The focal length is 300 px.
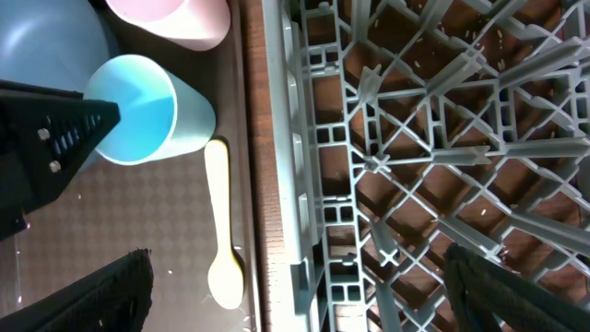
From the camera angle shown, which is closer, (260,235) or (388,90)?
(388,90)

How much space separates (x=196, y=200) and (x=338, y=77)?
0.173 meters

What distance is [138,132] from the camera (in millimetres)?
244

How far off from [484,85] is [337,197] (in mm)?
143

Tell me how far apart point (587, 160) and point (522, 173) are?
41mm

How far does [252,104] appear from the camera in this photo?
274mm

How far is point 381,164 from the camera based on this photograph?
0.794 ft

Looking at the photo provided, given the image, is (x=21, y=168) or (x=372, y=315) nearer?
(x=21, y=168)

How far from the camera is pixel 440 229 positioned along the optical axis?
0.233 metres

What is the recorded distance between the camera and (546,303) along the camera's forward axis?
6.0 centimetres

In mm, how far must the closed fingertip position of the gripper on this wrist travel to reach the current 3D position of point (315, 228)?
122

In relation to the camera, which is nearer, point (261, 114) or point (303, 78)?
point (303, 78)

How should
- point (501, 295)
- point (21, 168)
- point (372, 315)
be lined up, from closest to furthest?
point (501, 295) < point (21, 168) < point (372, 315)

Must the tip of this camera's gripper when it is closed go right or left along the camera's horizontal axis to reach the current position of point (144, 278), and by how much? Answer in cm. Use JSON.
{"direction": "left", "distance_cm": 4.5}

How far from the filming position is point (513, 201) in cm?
23.8

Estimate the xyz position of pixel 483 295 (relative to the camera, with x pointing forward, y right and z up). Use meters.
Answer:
(0.077, 0.049, -0.034)

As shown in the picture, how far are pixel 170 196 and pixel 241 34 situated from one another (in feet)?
0.555

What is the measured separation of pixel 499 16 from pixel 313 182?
7.37 inches

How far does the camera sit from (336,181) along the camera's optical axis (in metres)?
0.264

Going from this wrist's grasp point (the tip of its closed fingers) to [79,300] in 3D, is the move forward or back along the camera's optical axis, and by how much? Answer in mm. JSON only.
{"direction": "back", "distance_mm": 31}

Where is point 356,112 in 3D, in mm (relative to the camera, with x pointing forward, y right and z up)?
(250, 54, 44)

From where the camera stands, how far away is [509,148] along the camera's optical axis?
22.1 cm

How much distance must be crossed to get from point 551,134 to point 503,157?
46 millimetres

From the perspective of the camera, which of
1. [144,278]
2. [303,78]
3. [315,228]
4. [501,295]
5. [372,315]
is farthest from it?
[372,315]

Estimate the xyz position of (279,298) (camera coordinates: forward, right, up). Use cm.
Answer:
(27.3, -1.1, -12.2)

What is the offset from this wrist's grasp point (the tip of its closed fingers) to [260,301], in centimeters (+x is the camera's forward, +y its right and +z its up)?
(18.0, -2.9, -9.1)

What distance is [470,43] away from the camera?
24.1 centimetres
